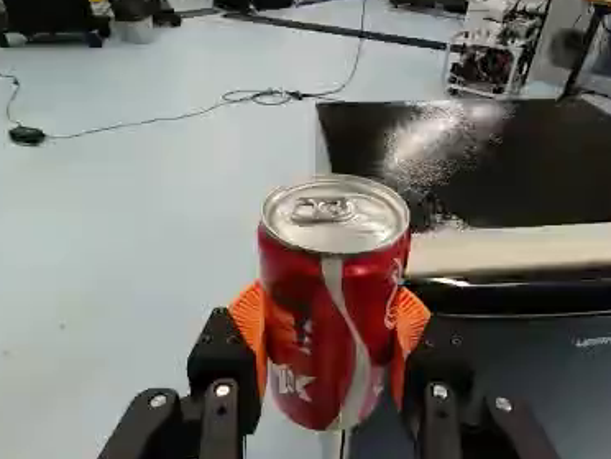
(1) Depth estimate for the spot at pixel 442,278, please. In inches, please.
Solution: It's roughly 12.8 in from the lens.
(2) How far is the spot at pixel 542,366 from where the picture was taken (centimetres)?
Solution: Looks like 36.1 cm.
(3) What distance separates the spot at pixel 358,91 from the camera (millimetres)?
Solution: It's roughly 2935 mm from the lens.
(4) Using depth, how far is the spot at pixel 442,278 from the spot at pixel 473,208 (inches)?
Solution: The distance is about 4.7 in.
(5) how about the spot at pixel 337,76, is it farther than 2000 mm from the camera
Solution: Yes
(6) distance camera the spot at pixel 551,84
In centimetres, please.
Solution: Looks like 317.0 cm.
